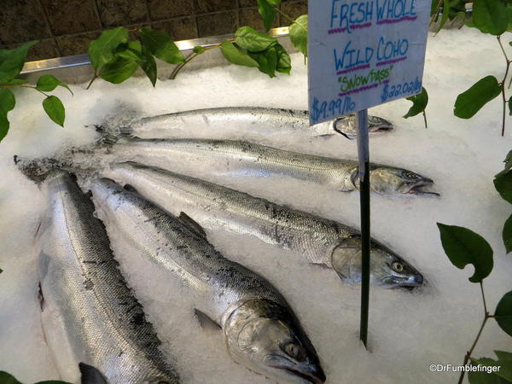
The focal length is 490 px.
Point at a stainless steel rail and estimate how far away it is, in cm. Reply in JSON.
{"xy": [165, 70], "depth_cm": 122.0}
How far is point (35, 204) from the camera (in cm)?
91.7
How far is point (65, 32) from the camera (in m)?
1.672
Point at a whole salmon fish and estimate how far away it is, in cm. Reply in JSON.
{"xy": [261, 164], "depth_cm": 99.2}
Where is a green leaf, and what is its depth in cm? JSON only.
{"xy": [467, 250], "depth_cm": 62.3}
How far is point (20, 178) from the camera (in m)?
0.964
